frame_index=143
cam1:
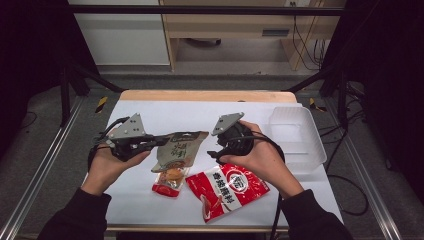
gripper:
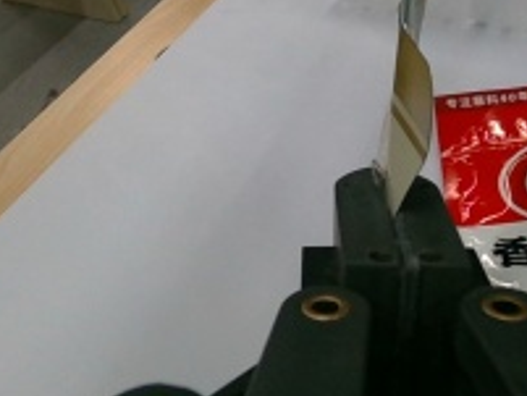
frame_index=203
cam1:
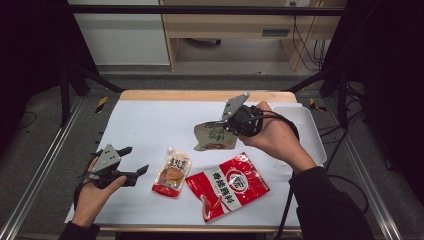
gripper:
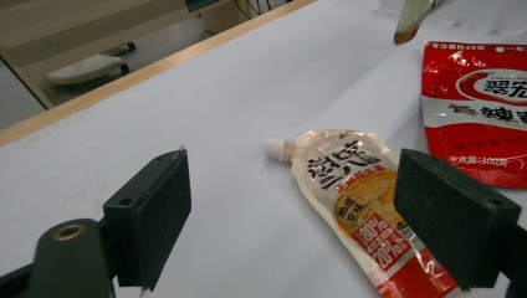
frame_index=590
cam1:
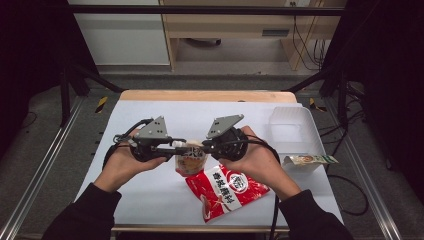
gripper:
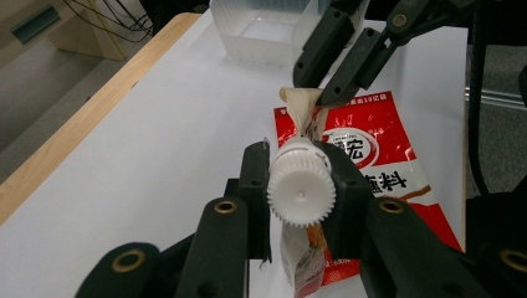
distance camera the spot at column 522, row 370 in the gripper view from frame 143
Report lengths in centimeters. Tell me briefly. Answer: 5.9 cm from the camera.
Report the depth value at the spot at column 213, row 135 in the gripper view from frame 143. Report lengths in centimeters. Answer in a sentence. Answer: It's 43.9 cm away.
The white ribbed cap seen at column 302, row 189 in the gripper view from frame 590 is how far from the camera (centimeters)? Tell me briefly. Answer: Approximately 7.1 cm.
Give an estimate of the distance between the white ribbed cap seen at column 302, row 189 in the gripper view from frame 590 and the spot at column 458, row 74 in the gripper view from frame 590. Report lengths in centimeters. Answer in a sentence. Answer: They're about 43.3 cm apart.
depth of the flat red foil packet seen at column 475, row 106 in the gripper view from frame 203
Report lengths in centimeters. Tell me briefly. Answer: About 26.7 cm from the camera.
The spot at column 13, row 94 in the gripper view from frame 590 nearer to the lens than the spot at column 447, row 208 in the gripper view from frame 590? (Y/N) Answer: N
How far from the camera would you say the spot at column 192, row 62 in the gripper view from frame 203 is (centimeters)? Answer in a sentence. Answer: The depth is 41.3 cm.
